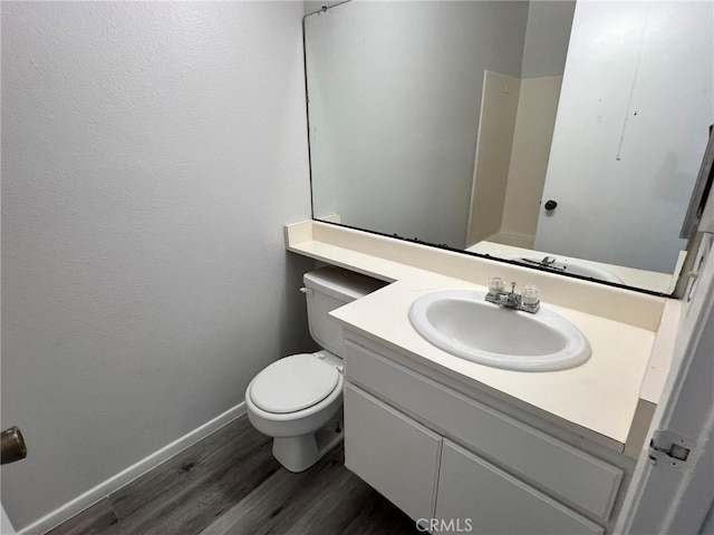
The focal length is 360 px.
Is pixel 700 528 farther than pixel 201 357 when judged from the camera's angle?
No

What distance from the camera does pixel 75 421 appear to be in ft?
4.19

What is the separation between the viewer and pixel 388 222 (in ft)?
5.78

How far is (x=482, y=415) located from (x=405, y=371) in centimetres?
23

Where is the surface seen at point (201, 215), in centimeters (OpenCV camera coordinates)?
(-62, -21, 143)

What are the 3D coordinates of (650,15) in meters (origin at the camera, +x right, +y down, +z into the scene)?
(0.86, -0.74, 1.05)

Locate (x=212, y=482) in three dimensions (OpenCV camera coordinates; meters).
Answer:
(-0.60, 0.89, 1.48)

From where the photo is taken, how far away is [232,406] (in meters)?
1.78

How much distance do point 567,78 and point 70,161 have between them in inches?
63.4

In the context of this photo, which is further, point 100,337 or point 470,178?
point 470,178

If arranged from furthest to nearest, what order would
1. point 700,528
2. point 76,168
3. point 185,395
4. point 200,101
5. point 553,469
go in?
point 185,395 → point 200,101 → point 76,168 → point 553,469 → point 700,528

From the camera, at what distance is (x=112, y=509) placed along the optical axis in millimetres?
1366

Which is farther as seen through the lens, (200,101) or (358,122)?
(358,122)

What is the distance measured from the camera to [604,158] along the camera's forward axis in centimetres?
118

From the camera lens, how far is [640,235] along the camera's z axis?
44.2 inches

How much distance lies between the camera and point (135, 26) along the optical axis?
112 cm

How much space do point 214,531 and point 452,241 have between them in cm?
142

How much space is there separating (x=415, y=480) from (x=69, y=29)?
5.45 feet

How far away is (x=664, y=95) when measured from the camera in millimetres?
1044

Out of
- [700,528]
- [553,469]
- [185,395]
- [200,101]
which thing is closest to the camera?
[700,528]

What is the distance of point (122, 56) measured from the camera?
1.12 m

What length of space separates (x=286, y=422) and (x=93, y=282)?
82 cm

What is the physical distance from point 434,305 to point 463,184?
0.75m
